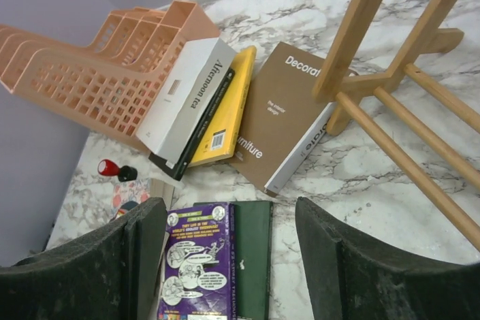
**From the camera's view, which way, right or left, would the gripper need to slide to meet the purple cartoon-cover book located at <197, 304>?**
Left

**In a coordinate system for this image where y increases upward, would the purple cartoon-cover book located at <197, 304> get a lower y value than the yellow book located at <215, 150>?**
Yes

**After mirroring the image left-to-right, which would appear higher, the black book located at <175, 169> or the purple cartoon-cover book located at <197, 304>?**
The black book

